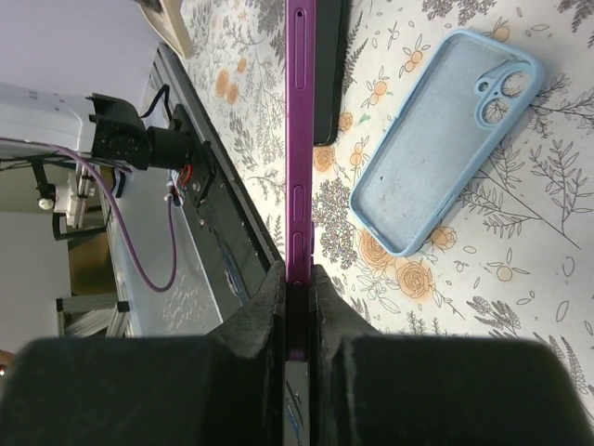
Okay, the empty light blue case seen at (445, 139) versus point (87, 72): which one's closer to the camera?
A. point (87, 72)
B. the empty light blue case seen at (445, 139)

B

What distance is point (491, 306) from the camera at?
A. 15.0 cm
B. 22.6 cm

B

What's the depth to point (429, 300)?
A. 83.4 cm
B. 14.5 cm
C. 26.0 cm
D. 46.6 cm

C

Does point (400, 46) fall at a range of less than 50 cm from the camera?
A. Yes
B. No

A

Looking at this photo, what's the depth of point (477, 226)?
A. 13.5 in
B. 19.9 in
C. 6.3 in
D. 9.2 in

D

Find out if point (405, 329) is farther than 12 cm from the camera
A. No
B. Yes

B

